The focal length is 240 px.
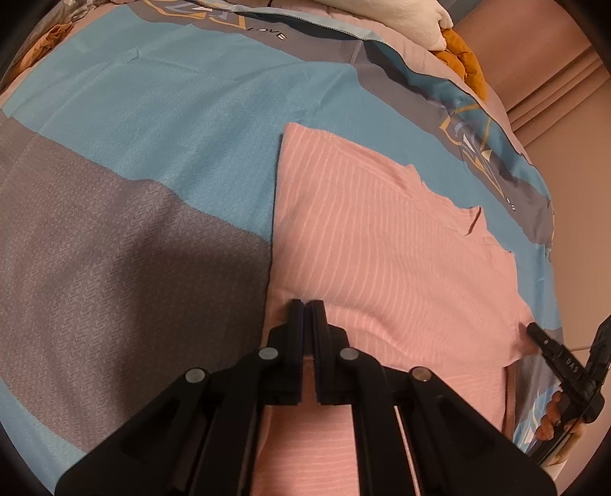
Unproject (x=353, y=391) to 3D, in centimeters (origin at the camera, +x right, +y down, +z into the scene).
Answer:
(1.5, 4.5, 6.3)

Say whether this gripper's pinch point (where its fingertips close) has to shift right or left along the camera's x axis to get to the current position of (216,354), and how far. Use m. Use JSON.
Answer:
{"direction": "left", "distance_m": 0.042}

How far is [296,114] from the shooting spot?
0.17 m

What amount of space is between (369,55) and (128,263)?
0.41m

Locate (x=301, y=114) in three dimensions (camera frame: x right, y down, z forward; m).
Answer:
(-0.004, -0.112, 0.171)

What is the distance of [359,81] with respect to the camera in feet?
0.77

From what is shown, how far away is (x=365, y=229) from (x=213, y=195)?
3.63 inches

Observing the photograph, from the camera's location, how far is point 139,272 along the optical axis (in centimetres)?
9.3

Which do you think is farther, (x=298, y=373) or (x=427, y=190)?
(x=427, y=190)

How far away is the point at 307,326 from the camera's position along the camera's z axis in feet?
0.32

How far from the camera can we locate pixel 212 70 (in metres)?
0.16

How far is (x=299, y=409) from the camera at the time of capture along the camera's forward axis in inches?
3.84

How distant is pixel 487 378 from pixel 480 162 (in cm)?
39.2

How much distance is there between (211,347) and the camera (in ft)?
0.32

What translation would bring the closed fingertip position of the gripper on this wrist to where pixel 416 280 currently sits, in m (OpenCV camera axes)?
(0.074, -0.014, 0.015)

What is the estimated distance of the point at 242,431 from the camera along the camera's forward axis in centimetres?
4.4

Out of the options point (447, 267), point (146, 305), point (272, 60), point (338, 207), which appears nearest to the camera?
point (146, 305)

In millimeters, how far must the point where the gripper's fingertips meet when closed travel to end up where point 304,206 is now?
59

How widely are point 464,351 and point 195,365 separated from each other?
0.634 ft

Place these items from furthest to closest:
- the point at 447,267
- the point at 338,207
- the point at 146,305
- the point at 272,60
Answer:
the point at 272,60 > the point at 447,267 > the point at 338,207 > the point at 146,305

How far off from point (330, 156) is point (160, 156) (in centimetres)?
11.4

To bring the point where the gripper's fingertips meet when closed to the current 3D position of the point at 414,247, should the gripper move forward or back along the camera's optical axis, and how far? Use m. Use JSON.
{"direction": "forward", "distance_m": 0.029}

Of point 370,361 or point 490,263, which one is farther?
point 490,263

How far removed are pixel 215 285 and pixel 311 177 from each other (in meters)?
0.09

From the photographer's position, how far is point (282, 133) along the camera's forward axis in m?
0.16

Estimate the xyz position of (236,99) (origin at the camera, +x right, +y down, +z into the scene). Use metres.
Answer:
(-0.053, -0.113, 0.144)
